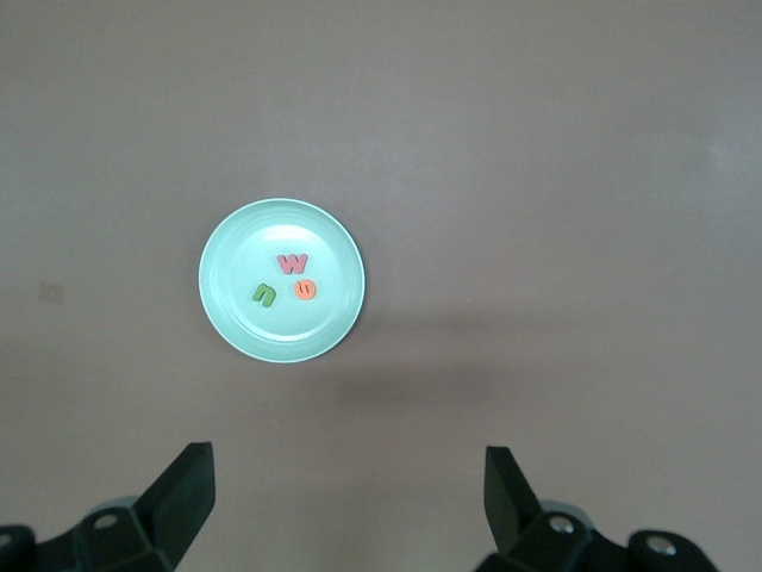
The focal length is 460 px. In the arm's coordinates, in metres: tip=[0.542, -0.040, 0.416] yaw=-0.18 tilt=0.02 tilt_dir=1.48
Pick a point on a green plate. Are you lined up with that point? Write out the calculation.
Green plate: pixel (231, 310)
Spot straight below the gripper: (372, 303)
Gap right in the picture: about -0.176 m
Gap up in the picture: about -0.006 m
Picture right, in the arm's axes = (cos(yaw), sin(yaw)) = (cos(-0.18), sin(-0.18)) = (0.984, -0.179)
Picture up, in the arm's axes = (-sin(yaw), cos(yaw)) = (0.179, 0.984)
Move = gap right * picture right + gap up * picture up = -0.176 * (0.984, -0.179) + (-0.006) * (0.179, 0.984) = (-0.174, 0.026) m
Target = tip + move = (0.542, -0.040) + (-0.174, 0.026) = (0.368, -0.014) m
Length of the move = sqrt((-0.174)^2 + 0.026^2) = 0.176 m
Lined up (within 0.02 m)? 0.176 >= 0.02, so no
